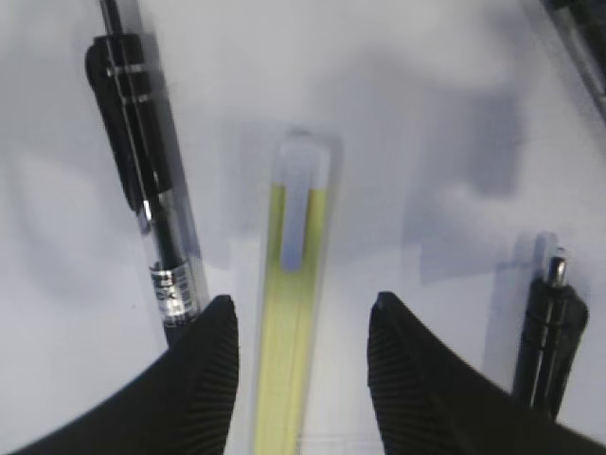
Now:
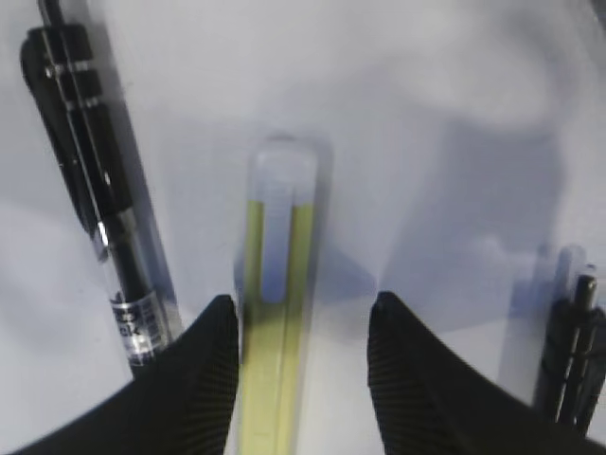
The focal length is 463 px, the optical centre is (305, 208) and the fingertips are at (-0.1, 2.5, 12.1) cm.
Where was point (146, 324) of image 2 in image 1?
[180, 290]
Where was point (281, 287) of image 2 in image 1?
[298, 260]
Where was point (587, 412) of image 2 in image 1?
[562, 379]
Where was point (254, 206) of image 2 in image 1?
[277, 189]
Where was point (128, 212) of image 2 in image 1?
[168, 193]
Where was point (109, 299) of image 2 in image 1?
[149, 266]
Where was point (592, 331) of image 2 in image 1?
[563, 304]
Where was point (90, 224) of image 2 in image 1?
[137, 202]
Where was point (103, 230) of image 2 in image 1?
[147, 207]
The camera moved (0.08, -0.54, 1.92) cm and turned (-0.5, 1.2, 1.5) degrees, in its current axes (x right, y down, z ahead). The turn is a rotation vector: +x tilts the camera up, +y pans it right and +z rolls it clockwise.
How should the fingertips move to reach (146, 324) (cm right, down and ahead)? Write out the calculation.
In image 1: (180, 290)
Lens distortion: small
With the camera's turn undone = (180, 290) rotated by (0.5, -1.2, -1.5) degrees = (172, 290)
Shift in y = 290 - 324 = -34 px
Pixels from centre = 290 - 208 = 82 px
Depth = (focal length × move down - pixels from centre × move ahead) / shift = (463 × (-0.54) - 82 × 1.92) / (-34) = (-250.02 - 157.44) / (-34) = -407.46 / (-34) = 12.0 cm
Right of the camera = (x - centre x) × depth / focal length = (146 - 305) × 12.0 / 463 = -4.1 cm
Down from the camera = (y - centre y) × depth / focal length = (324 - 208) × 12.0 / 463 = 3.0 cm
Offset = (right, down, depth) - fingertips = (-4.1, 3.0, 12.0) - (-0.1, 2.5, 12.1) = (-4.0, 0.5, -0.1) cm
Between the fingers? maybe
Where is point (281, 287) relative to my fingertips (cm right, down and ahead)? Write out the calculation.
In image 1: (298, 260)
Lens distortion: small
With the camera's turn undone = (298, 260) rotated by (0.5, -1.2, -1.5) degrees = (290, 256)
Shift in y = 256 - 287 = -31 px
Pixels from centre = 256 - 208 = 48 px
Depth = (focal length × move down - pixels from centre × move ahead) / shift = (463 × (-0.54) - 48 × 1.92) / (-31) = (-250.02 - 92.16) / (-31) = -342.18 / (-31) = 11.0 cm
Right of the camera = (x - centre x) × depth / focal length = (281 - 305) × 11.0 / 463 = -0.6 cm
Down from the camera = (y - centre y) × depth / focal length = (287 - 208) × 11.0 / 463 = 1.9 cm
Offset = (right, down, depth) - fingertips = (-0.6, 1.9, 11.0) - (-0.1, 2.5, 12.1) = (-0.5, -0.6, -1.1) cm
Between the fingers? maybe
